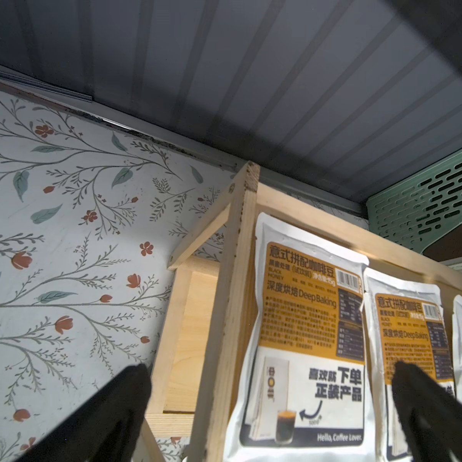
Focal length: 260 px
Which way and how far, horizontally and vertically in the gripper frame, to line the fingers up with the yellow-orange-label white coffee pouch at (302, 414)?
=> 0.018 meters to the right; 0.049 meters down
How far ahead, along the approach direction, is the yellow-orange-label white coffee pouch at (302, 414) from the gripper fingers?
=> 0.016 meters
